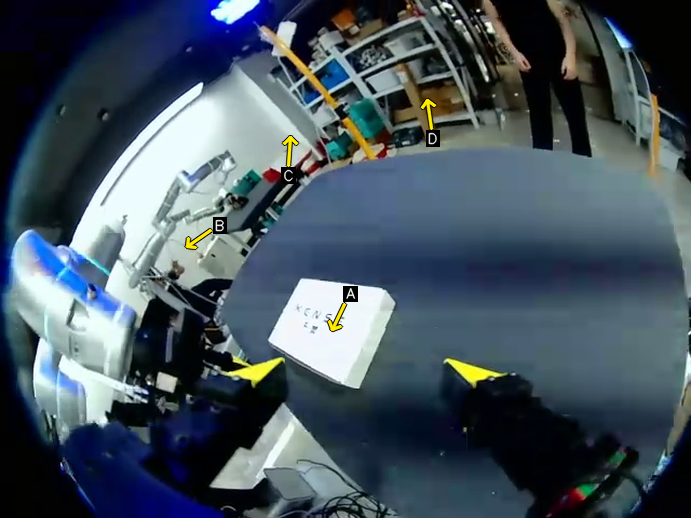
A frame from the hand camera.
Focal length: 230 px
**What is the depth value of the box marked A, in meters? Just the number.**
0.33

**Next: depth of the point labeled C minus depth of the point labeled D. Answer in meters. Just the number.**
1.13

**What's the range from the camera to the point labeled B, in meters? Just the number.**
2.29

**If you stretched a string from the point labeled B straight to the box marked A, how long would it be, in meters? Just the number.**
2.99

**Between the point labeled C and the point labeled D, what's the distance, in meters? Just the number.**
2.20

